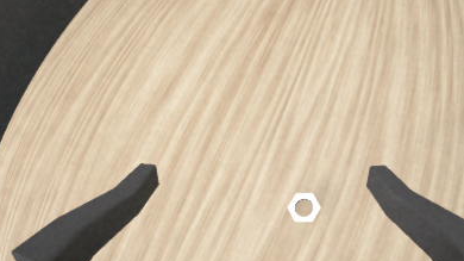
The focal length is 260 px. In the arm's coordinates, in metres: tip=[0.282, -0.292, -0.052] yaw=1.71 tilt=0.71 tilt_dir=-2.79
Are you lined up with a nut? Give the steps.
Nut: pixel (303, 197)
Where the gripper would land if it went straight down: (272, 189)
Error right in the image ~ 0.019 m
Error up in the image ~ -0.007 m
Image right, in the arm's axes = (cos(yaw), sin(yaw)) = (cos(1.71), sin(1.71)) = (-0.139, 0.990)
Image up, in the arm's axes = (-sin(yaw), cos(yaw)) = (-0.990, -0.139)
Move = error right * image right + error up * image up = 0.019 * (-0.139, 0.990) + (-0.007) * (-0.990, -0.139) = (0.004, 0.020) m
New position = tip + move = (0.282, -0.292) + (0.004, 0.020) = (0.286, -0.272) m
Length of the move = sqrt(0.004**2 + 0.020**2) = 0.02040 m
Lined up (within 0.02 m)? 0.02040 >= 0.02, so no
